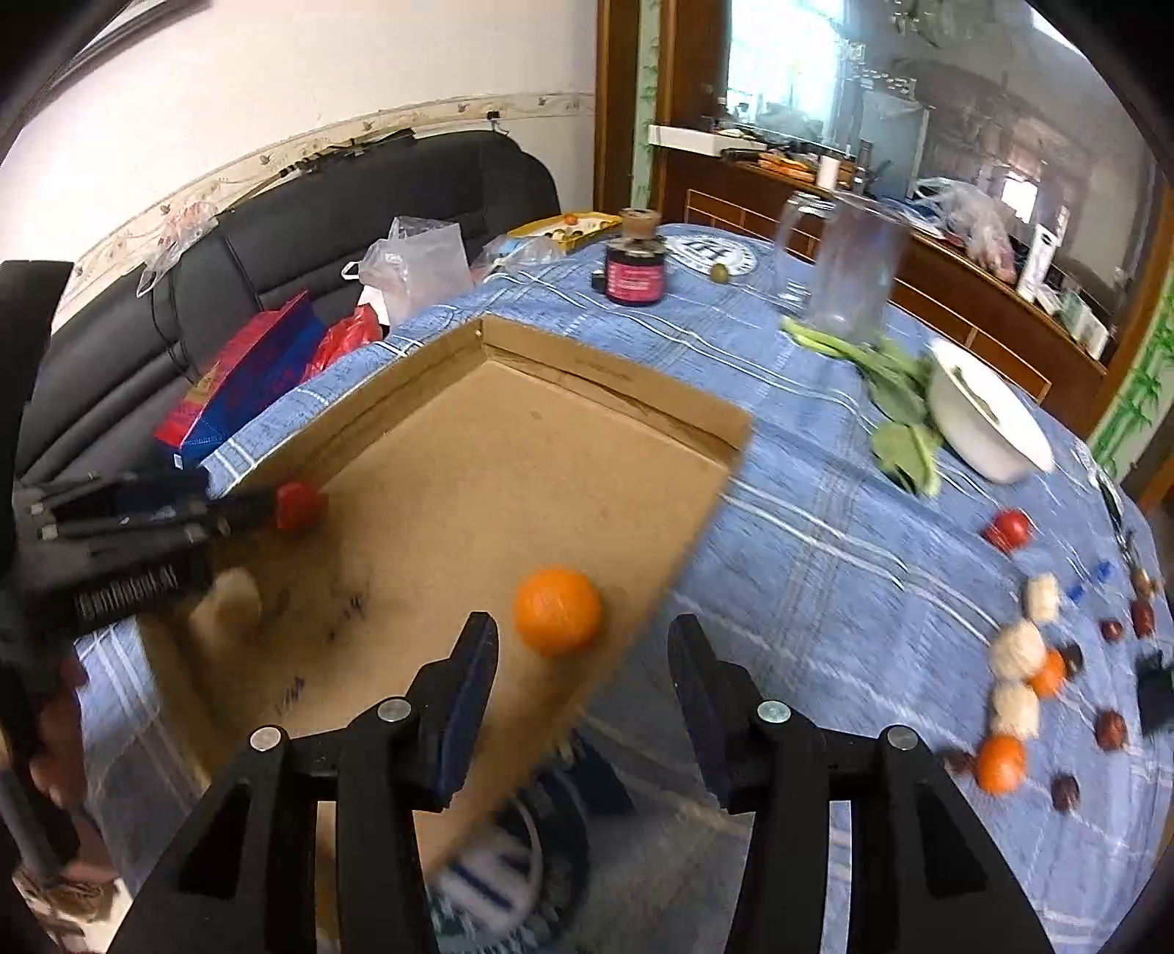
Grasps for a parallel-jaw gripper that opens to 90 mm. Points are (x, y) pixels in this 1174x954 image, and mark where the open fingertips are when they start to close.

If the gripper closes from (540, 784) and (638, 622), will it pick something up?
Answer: Yes

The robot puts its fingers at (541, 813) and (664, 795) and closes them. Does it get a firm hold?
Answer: No

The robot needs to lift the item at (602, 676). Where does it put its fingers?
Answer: [[563, 681], [621, 719]]

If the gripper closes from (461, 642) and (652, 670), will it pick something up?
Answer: No

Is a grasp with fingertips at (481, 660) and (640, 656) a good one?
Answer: No

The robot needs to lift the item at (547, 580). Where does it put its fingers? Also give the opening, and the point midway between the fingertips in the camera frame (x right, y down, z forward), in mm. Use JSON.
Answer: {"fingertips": [[475, 632], [635, 607]], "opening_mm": 70, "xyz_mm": [-10, 49, 187]}

